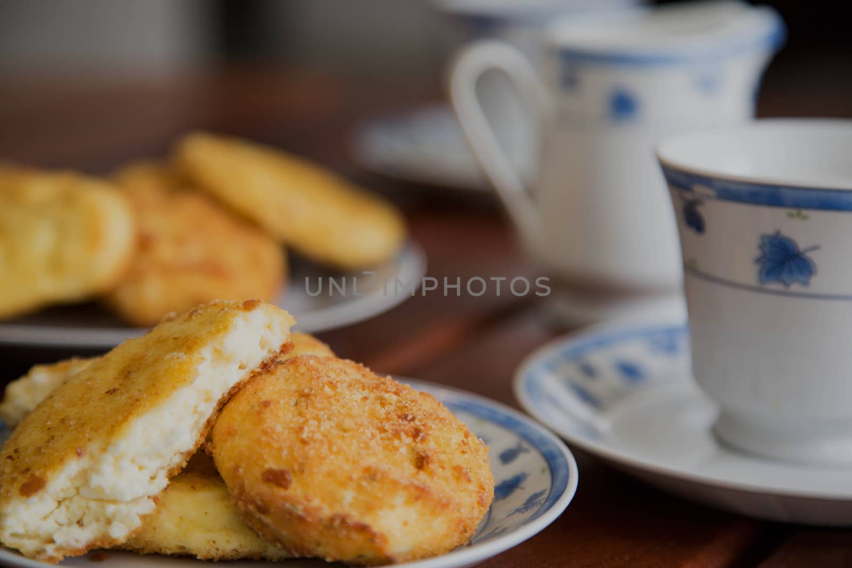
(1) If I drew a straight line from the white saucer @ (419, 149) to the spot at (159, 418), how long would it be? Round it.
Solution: They're about 14 inches apart.
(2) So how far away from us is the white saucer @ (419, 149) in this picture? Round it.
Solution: Estimated at 26 inches.
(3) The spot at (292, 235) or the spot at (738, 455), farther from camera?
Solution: the spot at (292, 235)
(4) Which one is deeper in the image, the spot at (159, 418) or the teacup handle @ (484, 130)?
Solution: The teacup handle @ (484, 130) is the more distant one.
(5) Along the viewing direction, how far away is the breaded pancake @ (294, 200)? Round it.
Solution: It's roughly 20 inches from the lens.
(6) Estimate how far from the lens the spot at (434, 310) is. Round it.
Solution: It's 20 inches away.
